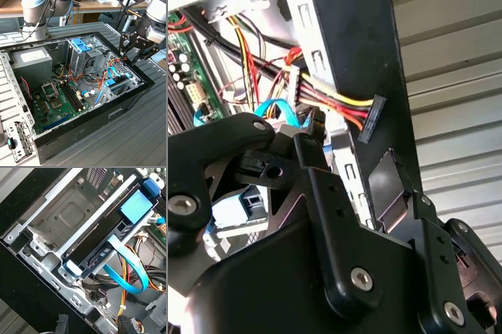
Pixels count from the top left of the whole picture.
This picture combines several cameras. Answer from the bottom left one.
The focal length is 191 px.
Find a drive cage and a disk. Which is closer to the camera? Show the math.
Drive cage: pixel (66, 212), depth ≈ 32.8 cm
Disk: pixel (105, 249), depth ≈ 18.4 cm
Compare the depths: 18.4 < 32.8
Closer: disk
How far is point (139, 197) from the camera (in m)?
0.18
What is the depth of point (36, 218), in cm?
28.2
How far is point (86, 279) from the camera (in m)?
0.28
